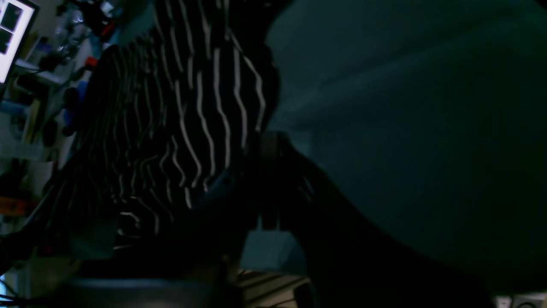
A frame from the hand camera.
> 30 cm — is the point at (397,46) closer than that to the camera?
Yes
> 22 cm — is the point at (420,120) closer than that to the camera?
Yes
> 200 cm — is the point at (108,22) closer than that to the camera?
Yes
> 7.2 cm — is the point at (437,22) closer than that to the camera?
No
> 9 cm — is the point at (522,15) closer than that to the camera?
No
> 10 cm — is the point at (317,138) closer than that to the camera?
No
